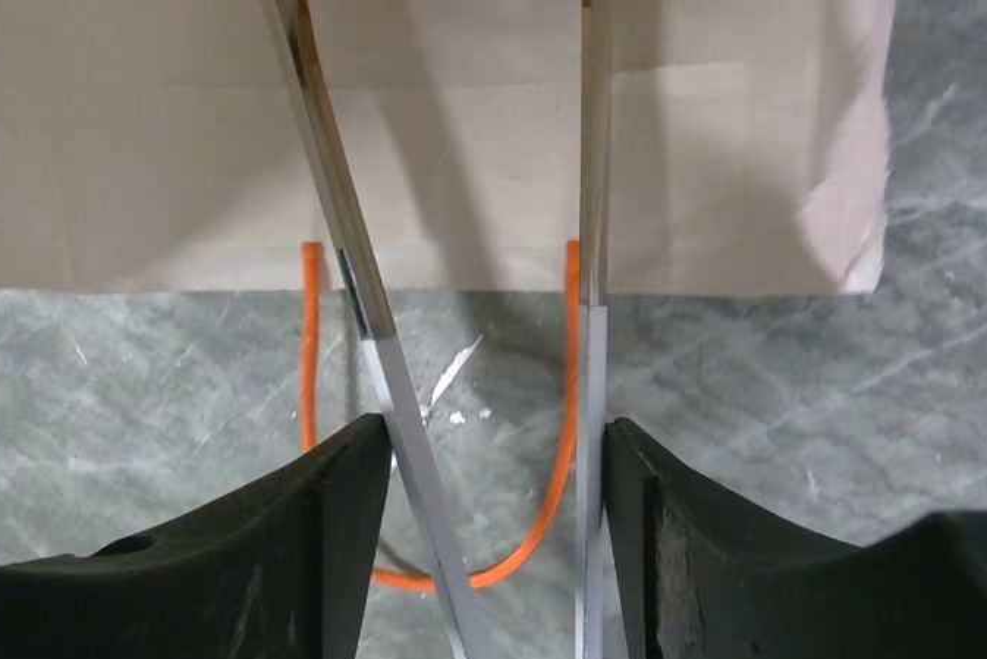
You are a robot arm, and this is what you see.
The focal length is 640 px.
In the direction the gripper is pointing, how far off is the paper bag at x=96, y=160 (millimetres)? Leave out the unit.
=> 85
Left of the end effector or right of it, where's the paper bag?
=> left
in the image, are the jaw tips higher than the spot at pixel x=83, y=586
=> yes
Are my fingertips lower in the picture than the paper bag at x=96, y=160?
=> yes
